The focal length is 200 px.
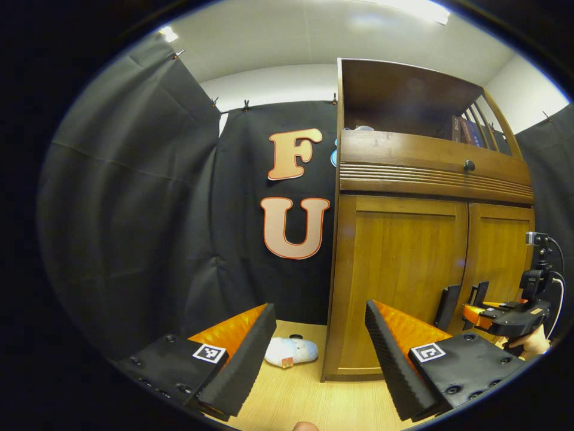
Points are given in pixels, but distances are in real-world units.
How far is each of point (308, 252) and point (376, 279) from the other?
0.57 metres

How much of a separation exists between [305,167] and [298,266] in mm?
542

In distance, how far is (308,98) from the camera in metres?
1.02

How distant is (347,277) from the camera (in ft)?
1.05

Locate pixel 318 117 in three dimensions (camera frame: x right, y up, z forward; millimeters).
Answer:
(157, 627, 940)

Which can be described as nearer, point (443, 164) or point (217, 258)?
point (443, 164)

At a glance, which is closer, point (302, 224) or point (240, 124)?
point (302, 224)

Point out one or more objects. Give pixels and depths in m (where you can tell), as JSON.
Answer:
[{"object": "dark knob", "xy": [468, 165], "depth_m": 0.245}, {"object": "white plush toy", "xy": [292, 351], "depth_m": 0.461}, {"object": "light wooden floor", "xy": [308, 400]}, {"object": "wooden shoe cabinet", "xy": [398, 287], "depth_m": 0.295}]

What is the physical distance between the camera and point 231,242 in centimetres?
94.2

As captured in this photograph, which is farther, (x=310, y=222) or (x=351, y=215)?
(x=310, y=222)

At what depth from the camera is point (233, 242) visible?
0.95 meters

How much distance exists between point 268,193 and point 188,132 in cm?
55.9

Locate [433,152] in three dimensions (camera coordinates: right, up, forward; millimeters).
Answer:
(295, 152, 289)

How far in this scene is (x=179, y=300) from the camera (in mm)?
672

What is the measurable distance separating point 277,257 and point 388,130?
2.871ft

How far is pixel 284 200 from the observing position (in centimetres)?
90.3

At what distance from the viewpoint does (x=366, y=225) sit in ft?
1.05

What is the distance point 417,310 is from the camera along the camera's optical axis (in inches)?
10.84
